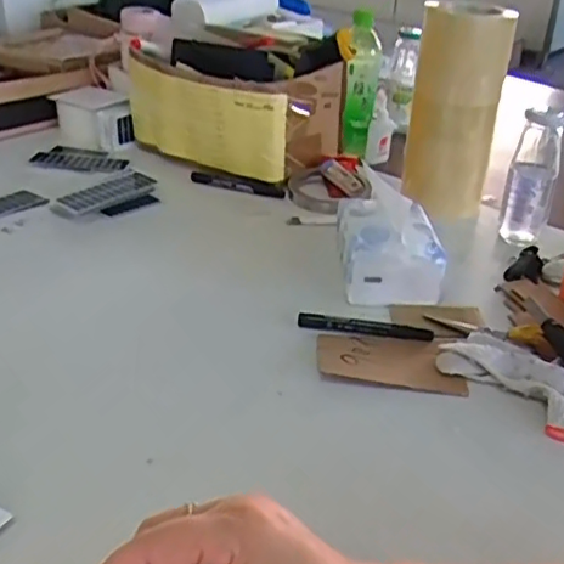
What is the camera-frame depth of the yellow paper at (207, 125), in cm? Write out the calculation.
Opposite edges: (128, 96), (286, 144)
Physical size across the view ≈ 22.0 cm
Size in pixels = sqrt((286 - 128)^2 + (144 - 96)^2) = 165 px
Focal length ≈ 720 px
Distance from the camera = focal length * physical size / size in pixels = 720 * 22.0 / 165 = 96.0 cm
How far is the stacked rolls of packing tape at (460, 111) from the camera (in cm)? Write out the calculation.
Opposite edges: (472, 2), (436, 220)
Physical size across the view ≈ 28.5 cm
Size in pixels = sqrt((472 - 436)^2 + (220 - 2)^2) = 221 px
Distance from the camera = focal length * physical size / size in pixels = 720 * 28.5 / 221 = 92.9 cm
